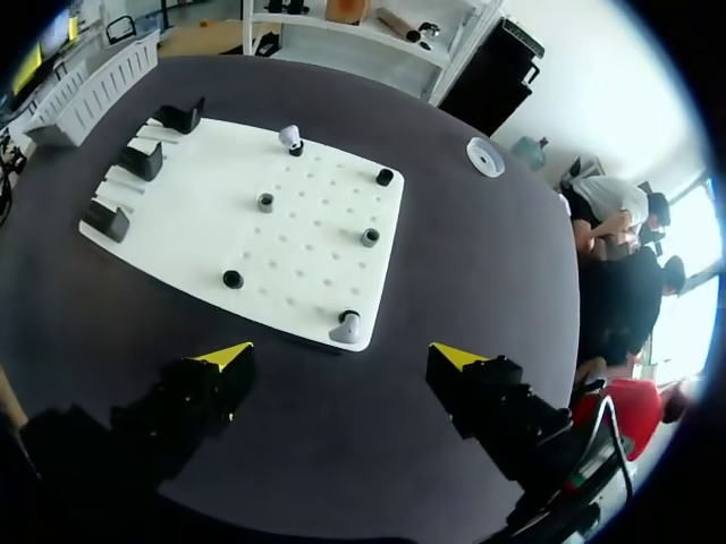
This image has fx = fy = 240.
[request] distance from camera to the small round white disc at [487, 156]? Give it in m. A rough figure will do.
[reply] around 0.27 metres
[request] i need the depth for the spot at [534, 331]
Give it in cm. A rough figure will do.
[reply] around 21 centimetres
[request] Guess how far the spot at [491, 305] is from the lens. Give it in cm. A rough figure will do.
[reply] around 20 centimetres
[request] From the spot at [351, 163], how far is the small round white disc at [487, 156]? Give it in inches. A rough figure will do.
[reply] around 8 inches
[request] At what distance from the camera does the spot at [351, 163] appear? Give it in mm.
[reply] around 201 millimetres
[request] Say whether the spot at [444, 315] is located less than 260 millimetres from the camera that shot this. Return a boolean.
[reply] true
